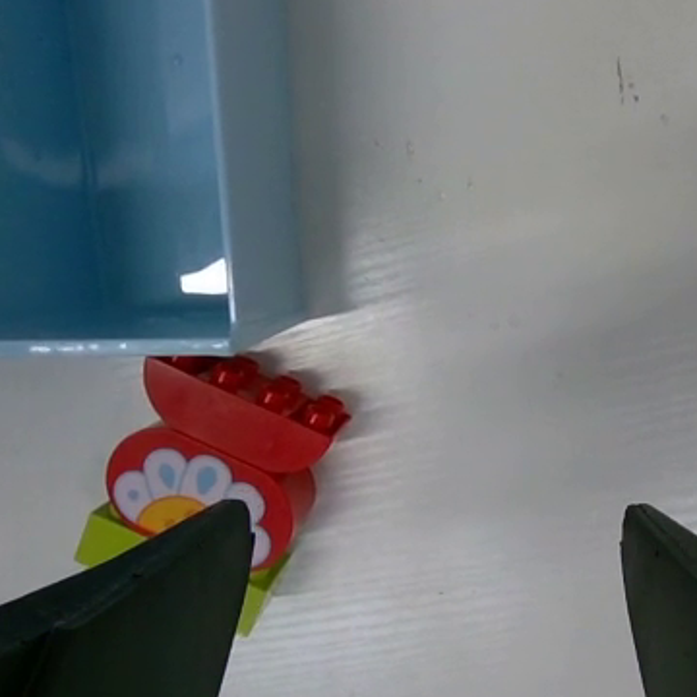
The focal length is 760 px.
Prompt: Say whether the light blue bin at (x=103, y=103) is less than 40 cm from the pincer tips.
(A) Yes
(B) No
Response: A

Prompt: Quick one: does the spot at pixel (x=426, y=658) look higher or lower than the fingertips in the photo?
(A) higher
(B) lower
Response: B

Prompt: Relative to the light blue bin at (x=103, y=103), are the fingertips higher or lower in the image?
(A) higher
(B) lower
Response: B

